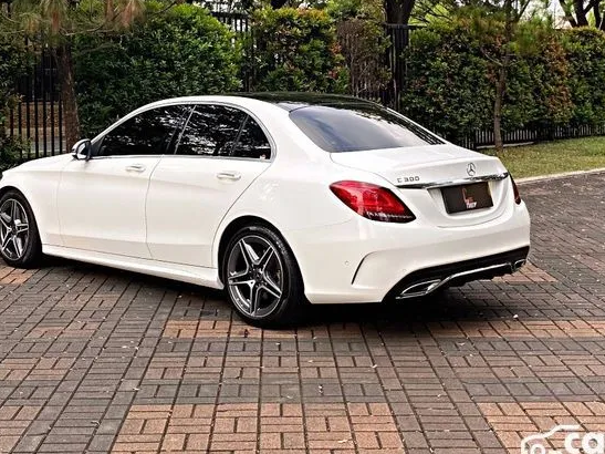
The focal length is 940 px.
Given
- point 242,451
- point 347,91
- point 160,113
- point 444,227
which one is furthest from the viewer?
point 347,91

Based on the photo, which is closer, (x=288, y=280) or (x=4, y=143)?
(x=288, y=280)

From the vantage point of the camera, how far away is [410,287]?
19.8 ft

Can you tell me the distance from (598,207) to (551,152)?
8343mm

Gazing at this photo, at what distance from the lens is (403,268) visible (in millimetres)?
5955

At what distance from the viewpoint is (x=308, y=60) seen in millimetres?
16408

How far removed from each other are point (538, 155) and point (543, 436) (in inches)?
637

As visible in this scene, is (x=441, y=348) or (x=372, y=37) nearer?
(x=441, y=348)

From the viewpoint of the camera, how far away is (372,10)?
40.2 m

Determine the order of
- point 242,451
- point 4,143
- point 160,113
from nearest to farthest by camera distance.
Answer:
1. point 242,451
2. point 160,113
3. point 4,143

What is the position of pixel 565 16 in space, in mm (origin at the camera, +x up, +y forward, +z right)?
(7952, 35754, 9920)

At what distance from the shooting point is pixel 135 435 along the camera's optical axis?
454 centimetres

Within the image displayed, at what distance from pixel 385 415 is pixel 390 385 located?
0.52m

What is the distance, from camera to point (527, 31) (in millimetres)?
18227

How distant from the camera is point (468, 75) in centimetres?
1970

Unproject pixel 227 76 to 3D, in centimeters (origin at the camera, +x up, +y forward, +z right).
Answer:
(239, 1492, -120)

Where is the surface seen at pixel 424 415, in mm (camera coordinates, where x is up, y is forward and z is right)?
(-959, 4829, 618)

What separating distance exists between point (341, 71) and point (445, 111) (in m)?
3.35

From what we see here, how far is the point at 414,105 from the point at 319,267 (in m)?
13.6

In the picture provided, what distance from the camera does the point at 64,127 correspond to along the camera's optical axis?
13.6 metres

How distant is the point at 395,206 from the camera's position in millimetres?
5977

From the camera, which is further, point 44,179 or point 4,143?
point 4,143

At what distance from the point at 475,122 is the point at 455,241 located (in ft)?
47.3
